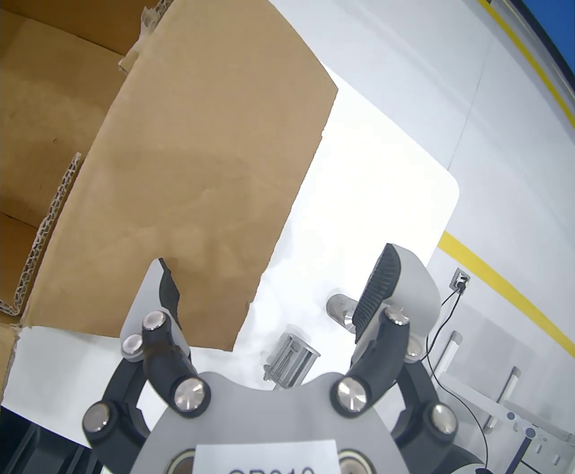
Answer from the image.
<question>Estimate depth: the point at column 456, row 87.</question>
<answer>About 119.9 cm</answer>
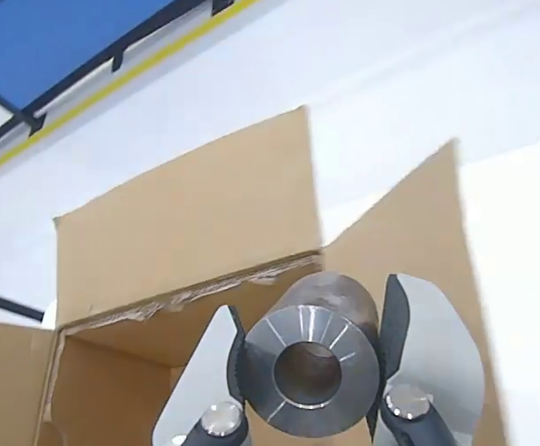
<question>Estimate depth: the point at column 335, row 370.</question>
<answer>About 10.4 cm</answer>
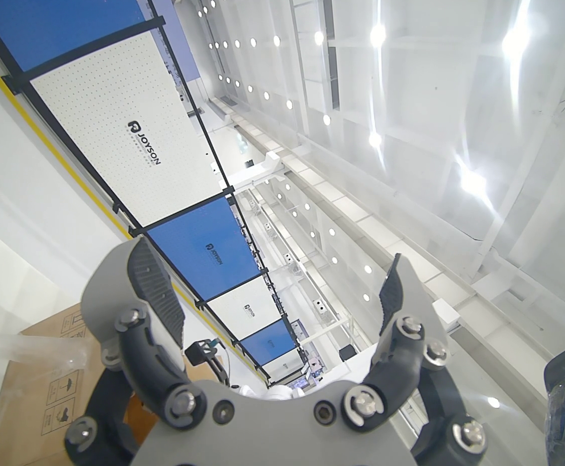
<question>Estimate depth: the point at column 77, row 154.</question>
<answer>About 186.2 cm</answer>
